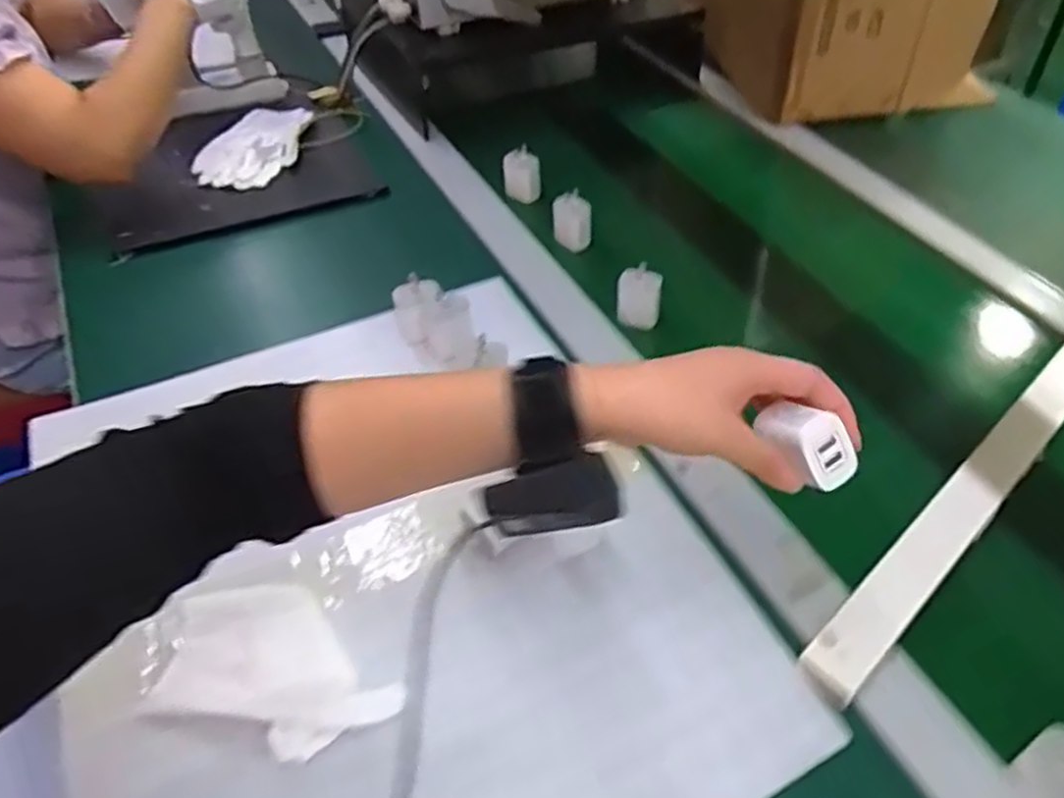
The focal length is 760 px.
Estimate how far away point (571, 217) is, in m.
0.832
